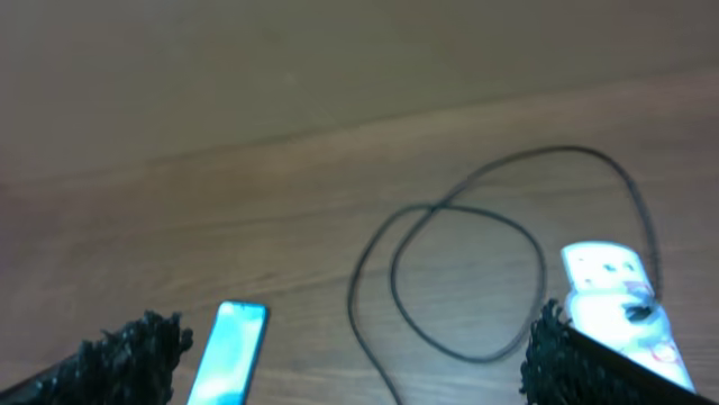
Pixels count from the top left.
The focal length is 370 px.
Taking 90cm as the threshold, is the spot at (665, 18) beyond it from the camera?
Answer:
no
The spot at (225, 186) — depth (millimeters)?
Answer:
630mm
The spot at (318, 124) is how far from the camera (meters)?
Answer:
0.618m
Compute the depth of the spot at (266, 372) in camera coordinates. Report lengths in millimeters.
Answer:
432mm
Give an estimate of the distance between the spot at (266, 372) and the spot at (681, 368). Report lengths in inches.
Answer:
16.0in
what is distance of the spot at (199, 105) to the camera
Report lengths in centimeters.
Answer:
60.4cm
